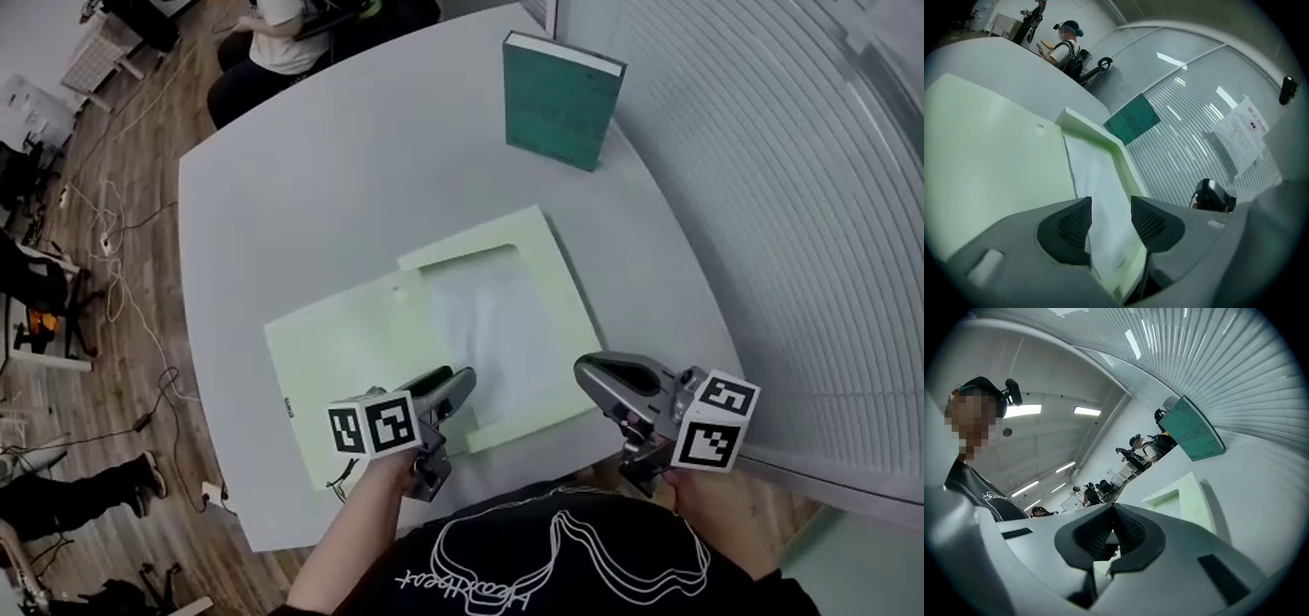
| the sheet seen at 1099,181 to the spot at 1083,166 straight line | 5.3 cm |
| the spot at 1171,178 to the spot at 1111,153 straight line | 41.8 cm |
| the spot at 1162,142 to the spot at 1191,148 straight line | 18.4 cm |
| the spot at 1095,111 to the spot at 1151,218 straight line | 57.7 cm |
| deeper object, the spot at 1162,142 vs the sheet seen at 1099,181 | the spot at 1162,142 |
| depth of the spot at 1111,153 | 31.8 cm |
